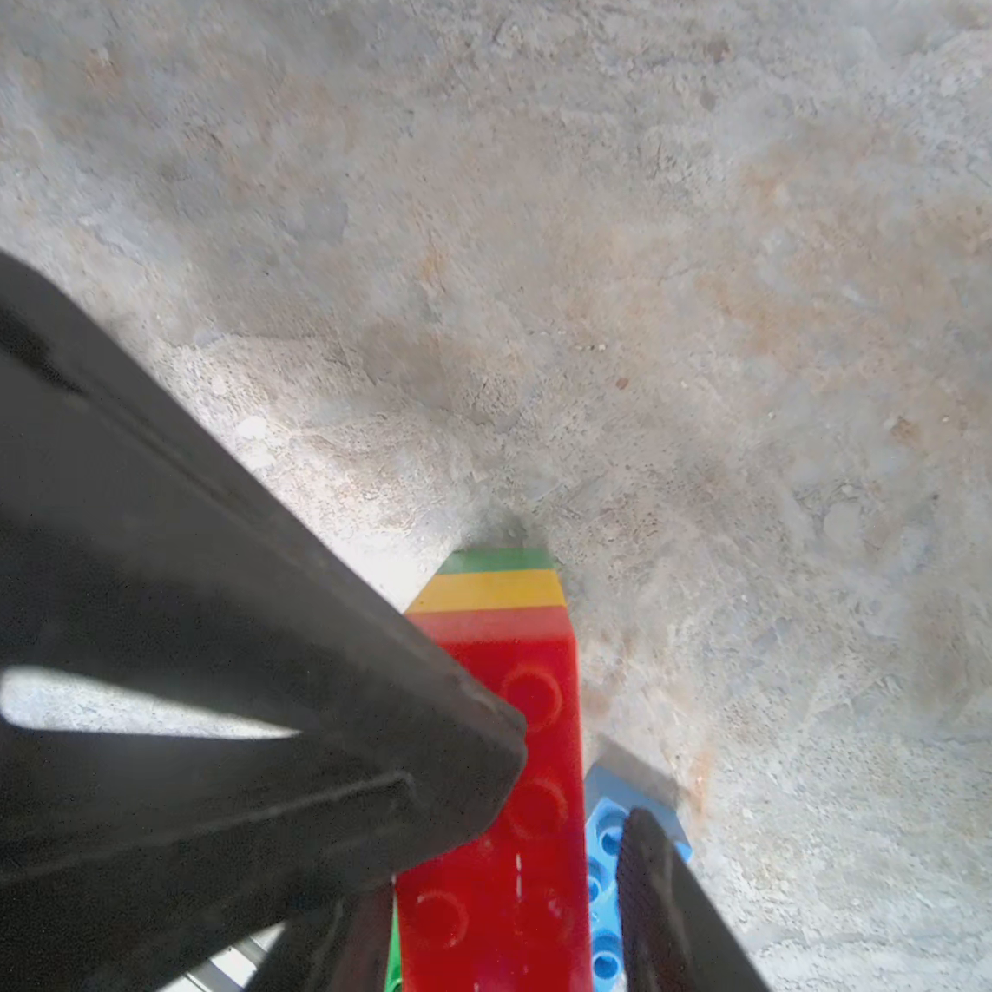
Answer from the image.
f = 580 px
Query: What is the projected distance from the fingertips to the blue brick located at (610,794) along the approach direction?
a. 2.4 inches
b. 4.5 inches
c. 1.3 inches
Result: a.
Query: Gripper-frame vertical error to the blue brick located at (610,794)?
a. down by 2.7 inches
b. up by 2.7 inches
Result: a.
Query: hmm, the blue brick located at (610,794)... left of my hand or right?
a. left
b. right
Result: b.
